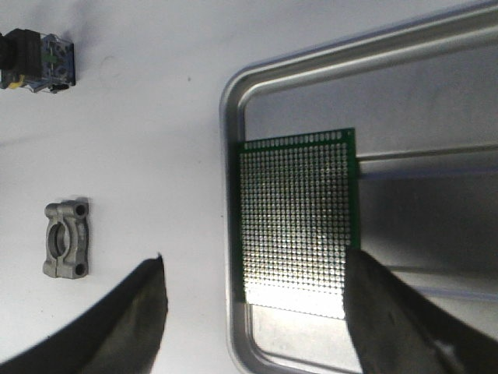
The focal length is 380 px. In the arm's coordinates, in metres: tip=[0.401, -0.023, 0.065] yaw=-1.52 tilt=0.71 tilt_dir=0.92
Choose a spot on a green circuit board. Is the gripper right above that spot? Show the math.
Green circuit board: at (298, 222)
Where the gripper would land: (329, 259)
Offset right in the image ≈ -0.014 m
Offset up in the image ≈ 0.016 m
Image right, in the arm's axes = (cos(yaw), sin(yaw)) = (cos(-1.52), sin(-1.52)) = (0.051, -0.999)
Image up, in the arm's axes = (-sin(yaw), cos(yaw)) = (0.999, 0.051)
Move = offset right * image right + offset up * image up = -0.014 * (0.051, -0.999) + 0.016 * (0.999, 0.051) = (0.015, 0.015) m
New position = tip + move = (0.401, -0.023) + (0.015, 0.015) = (0.416, -0.008) m
Length of the move = sqrt(0.015^2 + 0.015^2) = 0.021 m
Lined up (within 0.02 m)? 0.021 >= 0.02, so no
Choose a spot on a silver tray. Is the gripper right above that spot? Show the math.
Silver tray: at (234, 100)
Where the gripper would land: (329, 259)
Offset right in the image ≈ -0.045 m
Offset up in the image ≈ 0.076 m
Image right, in the arm's axes = (cos(yaw), sin(yaw)) = (cos(-1.52), sin(-1.52)) = (0.051, -0.999)
Image up, in the arm's axes = (-sin(yaw), cos(yaw)) = (0.999, 0.051)
Move = offset right * image right + offset up * image up = -0.045 * (0.051, -0.999) + 0.076 * (0.999, 0.051) = (0.074, 0.049) m
New position = tip + move = (0.401, -0.023) + (0.074, 0.049) = (0.475, 0.026) m
Length of the move = sqrt(0.074^2 + 0.049^2) = 0.089 m
Lined up (within 0.02 m)? 0.089 >= 0.02, so no
